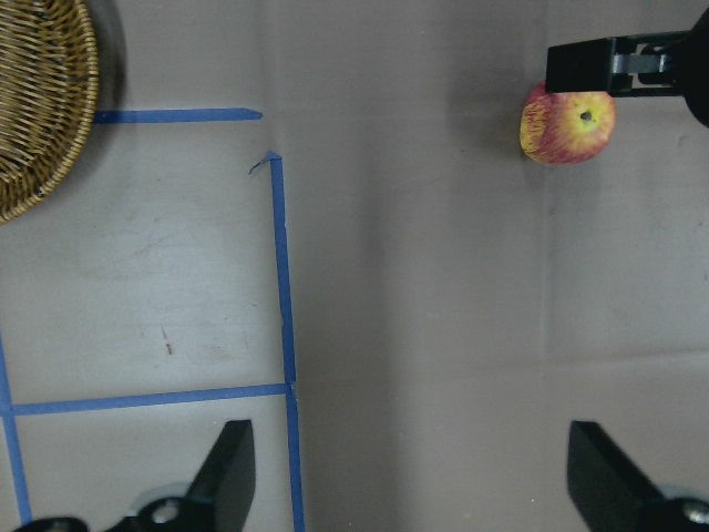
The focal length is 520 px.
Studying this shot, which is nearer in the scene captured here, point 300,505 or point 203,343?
point 203,343

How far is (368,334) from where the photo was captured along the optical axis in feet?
1.499

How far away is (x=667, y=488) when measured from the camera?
0.527m

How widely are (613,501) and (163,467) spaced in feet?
1.417

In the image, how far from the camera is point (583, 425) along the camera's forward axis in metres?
0.130

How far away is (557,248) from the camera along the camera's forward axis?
1.536 feet

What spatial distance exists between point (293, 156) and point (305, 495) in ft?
1.001

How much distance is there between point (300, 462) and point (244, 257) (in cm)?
19.4

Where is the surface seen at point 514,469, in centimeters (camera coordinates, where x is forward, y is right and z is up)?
(50.1, 14.6, -19.8)

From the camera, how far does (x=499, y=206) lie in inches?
17.86

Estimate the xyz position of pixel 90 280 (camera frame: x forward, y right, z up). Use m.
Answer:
(0.419, -0.222, -0.013)

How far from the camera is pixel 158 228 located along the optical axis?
41.9 centimetres

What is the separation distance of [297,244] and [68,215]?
0.594 ft

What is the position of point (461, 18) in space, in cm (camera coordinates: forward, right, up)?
(42.2, 8.0, 20.2)

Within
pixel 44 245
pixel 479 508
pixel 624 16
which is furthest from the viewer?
pixel 479 508

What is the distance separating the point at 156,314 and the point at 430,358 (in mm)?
240

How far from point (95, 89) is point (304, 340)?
0.248 meters

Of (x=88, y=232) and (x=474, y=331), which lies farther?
(x=474, y=331)

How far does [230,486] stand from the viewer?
11.4 cm

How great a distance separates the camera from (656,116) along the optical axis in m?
0.459

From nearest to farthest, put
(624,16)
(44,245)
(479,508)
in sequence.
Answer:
(44,245) → (624,16) → (479,508)

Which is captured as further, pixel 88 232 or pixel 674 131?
pixel 674 131

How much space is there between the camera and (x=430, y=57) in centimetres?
42.4
